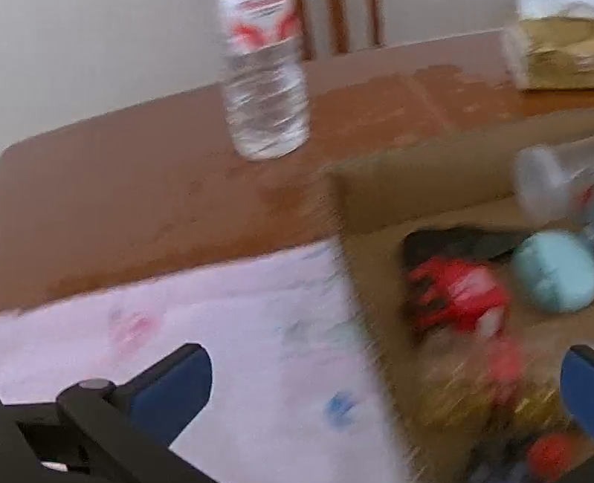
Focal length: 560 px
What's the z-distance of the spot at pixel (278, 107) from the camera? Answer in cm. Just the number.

45.0

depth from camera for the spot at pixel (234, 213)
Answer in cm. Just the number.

43.3

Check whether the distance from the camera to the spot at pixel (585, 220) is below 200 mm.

no

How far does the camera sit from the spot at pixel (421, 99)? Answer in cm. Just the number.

51.2

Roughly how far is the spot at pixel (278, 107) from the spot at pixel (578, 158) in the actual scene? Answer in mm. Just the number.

242

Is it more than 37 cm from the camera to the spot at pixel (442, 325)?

no

